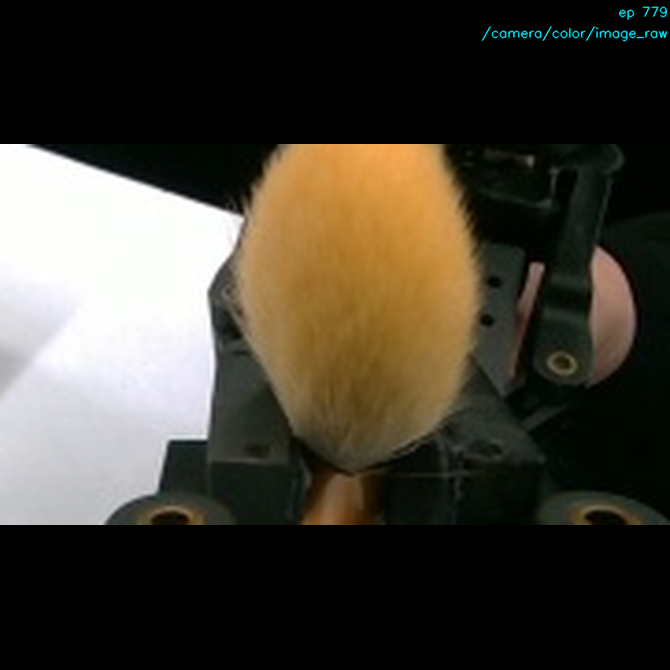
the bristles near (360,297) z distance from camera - 7.7 cm
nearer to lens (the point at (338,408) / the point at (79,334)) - the point at (338,408)
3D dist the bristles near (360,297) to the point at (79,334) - 33.4 cm
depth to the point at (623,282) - 24.3 cm
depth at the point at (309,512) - 9.3 cm
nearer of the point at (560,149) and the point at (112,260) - the point at (560,149)
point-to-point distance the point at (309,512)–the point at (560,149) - 11.1 cm
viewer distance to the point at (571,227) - 16.4 cm
